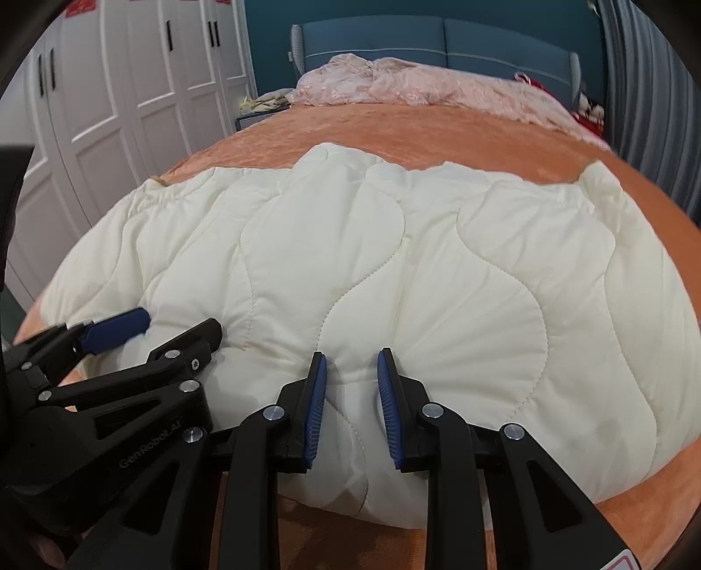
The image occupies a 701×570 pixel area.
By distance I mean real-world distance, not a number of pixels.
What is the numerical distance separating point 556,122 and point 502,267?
4.815 ft

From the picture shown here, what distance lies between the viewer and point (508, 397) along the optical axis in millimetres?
95

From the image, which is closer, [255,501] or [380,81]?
[255,501]

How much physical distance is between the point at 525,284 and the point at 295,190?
157mm

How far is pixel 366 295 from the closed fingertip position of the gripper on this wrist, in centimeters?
3.7

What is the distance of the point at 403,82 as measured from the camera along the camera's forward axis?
39.49 inches

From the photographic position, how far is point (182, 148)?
3.673ft

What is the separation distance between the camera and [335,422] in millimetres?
106

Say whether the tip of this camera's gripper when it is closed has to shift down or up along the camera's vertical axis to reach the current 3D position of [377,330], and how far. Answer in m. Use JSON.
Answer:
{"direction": "up", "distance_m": 0.020}

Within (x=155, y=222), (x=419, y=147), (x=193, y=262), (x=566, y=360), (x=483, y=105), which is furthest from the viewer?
(x=483, y=105)

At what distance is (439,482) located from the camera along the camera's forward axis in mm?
49

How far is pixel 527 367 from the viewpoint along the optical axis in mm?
98

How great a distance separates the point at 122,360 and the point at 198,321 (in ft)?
0.193

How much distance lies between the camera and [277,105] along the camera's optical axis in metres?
1.407

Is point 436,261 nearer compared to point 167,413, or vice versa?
point 167,413

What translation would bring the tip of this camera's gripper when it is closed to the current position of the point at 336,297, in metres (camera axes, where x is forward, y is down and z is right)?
(0.008, -0.035, -0.009)

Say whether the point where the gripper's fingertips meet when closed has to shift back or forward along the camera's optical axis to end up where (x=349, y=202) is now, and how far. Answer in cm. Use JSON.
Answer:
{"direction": "forward", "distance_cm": 3.8}

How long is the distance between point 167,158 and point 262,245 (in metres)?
1.438

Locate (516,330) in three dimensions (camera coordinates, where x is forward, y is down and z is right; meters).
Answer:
(0.106, 0.016, 0.074)

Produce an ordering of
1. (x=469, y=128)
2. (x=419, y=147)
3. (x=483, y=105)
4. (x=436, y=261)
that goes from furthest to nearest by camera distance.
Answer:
(x=483, y=105)
(x=469, y=128)
(x=419, y=147)
(x=436, y=261)

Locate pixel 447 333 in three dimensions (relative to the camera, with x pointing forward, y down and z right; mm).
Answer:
(117, 17, 43)

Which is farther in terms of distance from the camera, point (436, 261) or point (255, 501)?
point (436, 261)

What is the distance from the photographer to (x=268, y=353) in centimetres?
13.0

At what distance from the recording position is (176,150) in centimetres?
108.1

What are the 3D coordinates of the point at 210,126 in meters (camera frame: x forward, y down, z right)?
(1.287, -1.053, -0.888)

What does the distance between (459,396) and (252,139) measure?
30.65 inches

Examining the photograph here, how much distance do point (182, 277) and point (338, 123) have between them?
715mm
